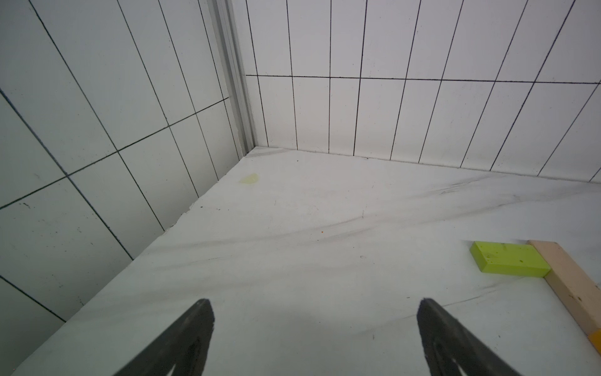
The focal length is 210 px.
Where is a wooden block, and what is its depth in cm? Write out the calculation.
Pixel: (499, 257)
Edge pixels: (509, 274), (511, 244)
Span in the image = sqrt((511 - 509)^2 + (274 - 244)^2) = 30 px
Real span ≈ 3.2 cm
Depth = focal length * real span / span in the image = 210 * 3.2 / 30 = 22.4 cm
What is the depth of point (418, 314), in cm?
9.3
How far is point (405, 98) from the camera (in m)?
0.375
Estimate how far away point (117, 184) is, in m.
0.266
